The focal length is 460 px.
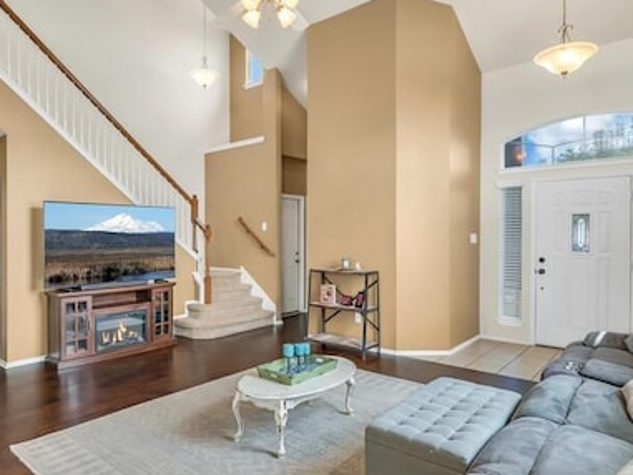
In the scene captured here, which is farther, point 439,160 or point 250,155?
point 250,155

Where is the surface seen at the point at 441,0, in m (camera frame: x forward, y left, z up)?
(5.23, -1.33, 2.59)

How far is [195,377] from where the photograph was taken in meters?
4.30

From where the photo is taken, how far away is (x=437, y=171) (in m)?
5.25

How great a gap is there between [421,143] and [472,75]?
140 centimetres

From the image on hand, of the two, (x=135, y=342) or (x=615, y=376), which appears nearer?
(x=615, y=376)

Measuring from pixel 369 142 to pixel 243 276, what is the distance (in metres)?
3.18

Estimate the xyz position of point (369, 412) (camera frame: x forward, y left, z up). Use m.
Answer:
(3.49, -0.39, -1.34)

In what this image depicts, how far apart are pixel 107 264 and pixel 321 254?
255cm

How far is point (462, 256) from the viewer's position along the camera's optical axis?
567 centimetres

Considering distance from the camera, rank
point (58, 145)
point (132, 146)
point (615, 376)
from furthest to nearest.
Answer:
1. point (132, 146)
2. point (58, 145)
3. point (615, 376)

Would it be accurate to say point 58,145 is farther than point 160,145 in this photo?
No

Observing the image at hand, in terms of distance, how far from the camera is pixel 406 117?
16.9 feet

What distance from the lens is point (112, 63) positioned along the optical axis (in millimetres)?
6824

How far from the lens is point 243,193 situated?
7.37 metres

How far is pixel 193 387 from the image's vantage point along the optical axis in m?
3.99

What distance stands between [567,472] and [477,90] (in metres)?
5.17

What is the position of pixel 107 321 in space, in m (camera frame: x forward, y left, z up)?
(4.95, 2.39, -0.95)

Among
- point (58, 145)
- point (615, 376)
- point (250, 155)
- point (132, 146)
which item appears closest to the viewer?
point (615, 376)

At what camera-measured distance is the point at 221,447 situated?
2.85 metres

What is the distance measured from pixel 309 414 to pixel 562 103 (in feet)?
15.1

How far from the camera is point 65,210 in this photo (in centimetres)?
461

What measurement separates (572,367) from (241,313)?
4.34m
